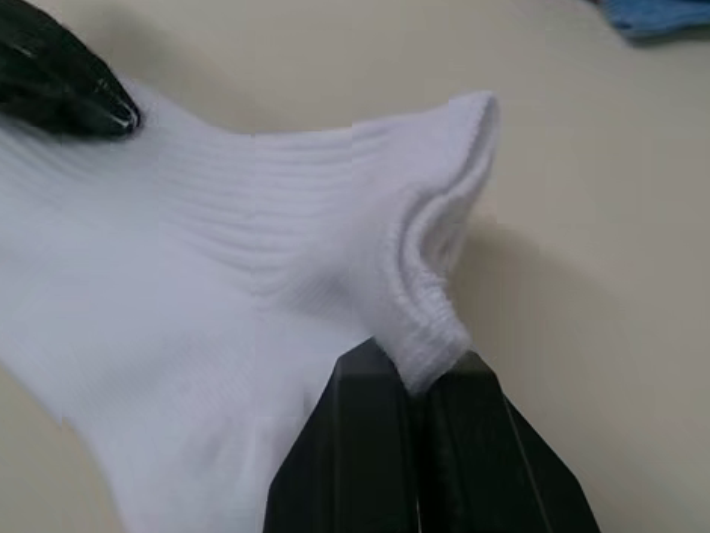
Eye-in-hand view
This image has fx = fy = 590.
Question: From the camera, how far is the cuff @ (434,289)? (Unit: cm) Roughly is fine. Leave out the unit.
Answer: 7

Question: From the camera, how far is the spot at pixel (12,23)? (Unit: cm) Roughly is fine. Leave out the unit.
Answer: 16

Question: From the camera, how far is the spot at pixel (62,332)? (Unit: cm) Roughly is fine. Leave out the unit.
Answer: 14

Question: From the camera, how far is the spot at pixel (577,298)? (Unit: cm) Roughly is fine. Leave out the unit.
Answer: 13

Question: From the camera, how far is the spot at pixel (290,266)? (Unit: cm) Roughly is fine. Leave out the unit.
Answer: 13

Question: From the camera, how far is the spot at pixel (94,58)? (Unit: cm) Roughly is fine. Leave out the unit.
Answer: 17

